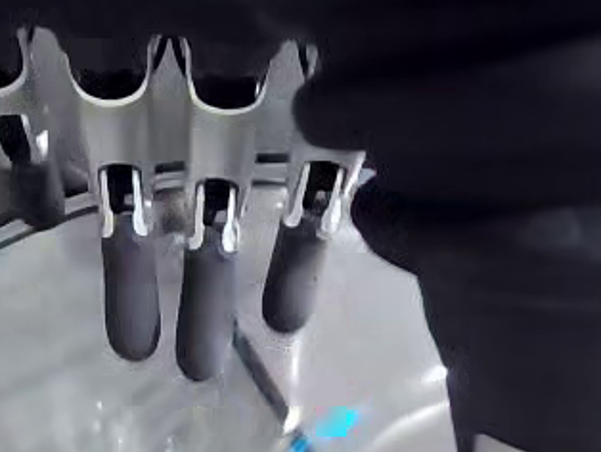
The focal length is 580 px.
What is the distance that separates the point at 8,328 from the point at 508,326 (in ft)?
0.70

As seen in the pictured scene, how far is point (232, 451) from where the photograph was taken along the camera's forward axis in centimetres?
26.8

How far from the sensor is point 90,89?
4.29 inches

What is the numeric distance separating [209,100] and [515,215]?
0.232 ft

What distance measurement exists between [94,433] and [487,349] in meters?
0.24

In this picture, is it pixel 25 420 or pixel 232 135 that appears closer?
pixel 232 135

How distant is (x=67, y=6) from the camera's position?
0.244 ft

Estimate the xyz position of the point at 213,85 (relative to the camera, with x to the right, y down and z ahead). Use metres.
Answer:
(-0.016, -0.025, 0.107)

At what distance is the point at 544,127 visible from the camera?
0.172ft

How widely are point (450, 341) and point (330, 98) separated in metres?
0.03

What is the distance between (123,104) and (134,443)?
0.642 feet

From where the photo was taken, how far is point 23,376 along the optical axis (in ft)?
0.77

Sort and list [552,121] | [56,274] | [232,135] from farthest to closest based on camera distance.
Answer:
[56,274]
[232,135]
[552,121]

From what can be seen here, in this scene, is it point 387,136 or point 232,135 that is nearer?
point 387,136

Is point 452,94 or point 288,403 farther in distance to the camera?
point 288,403

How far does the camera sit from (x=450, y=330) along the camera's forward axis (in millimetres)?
67

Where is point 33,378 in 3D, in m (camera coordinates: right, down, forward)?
(-0.118, 0.067, 0.236)

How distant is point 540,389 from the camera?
0.205 ft

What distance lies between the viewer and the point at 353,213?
73 mm

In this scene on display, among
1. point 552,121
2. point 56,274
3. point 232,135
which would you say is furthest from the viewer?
point 56,274

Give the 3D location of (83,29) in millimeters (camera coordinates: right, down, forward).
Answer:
(-30, -27, 80)

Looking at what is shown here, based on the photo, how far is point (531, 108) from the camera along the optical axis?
5.2cm
